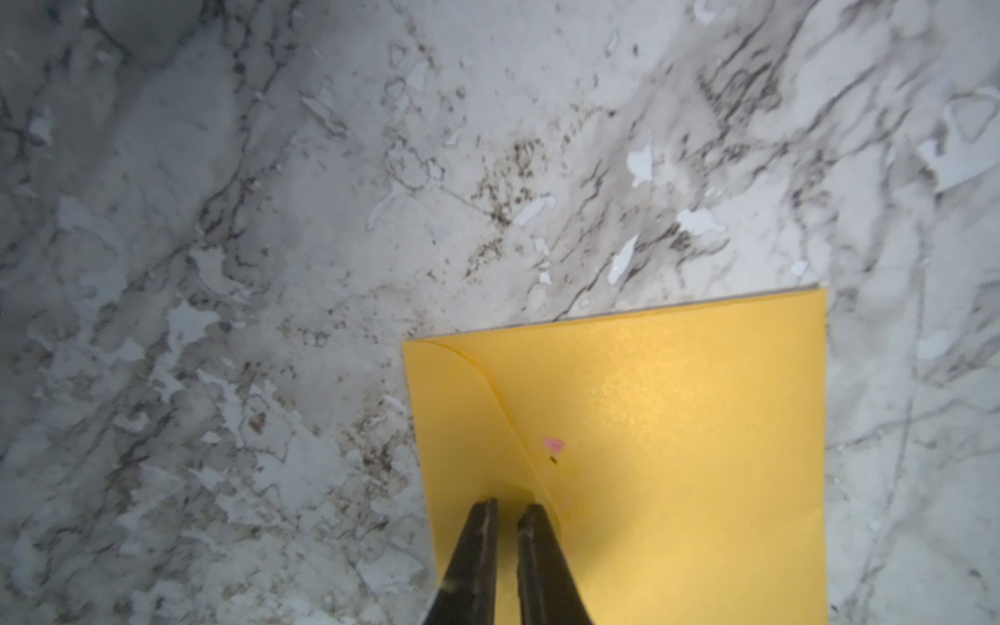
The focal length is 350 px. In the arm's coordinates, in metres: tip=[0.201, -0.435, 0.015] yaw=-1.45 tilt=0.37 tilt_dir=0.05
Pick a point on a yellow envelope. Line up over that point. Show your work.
Yellow envelope: pixel (676, 433)
Where the gripper would land: (505, 517)
Gap right in the image ≈ 0.045 m
Gap up in the image ≈ 0.023 m
Image right, in the arm's axes = (cos(yaw), sin(yaw)) = (cos(-1.45), sin(-1.45)) = (0.121, -0.993)
Image up, in the arm's axes = (-sin(yaw), cos(yaw)) = (0.993, 0.121)
Move = gap right · image right + gap up · image up = 0.045 · (0.121, -0.993) + 0.023 · (0.993, 0.121) = (0.028, -0.042) m
Target = tip + move = (0.201, -0.435) + (0.028, -0.042) = (0.229, -0.477) m
Distance to move = √(0.028² + (-0.042)²) = 0.050 m
Lined up before the move (within 0.02 m)? 0.050 ≥ 0.02, so no
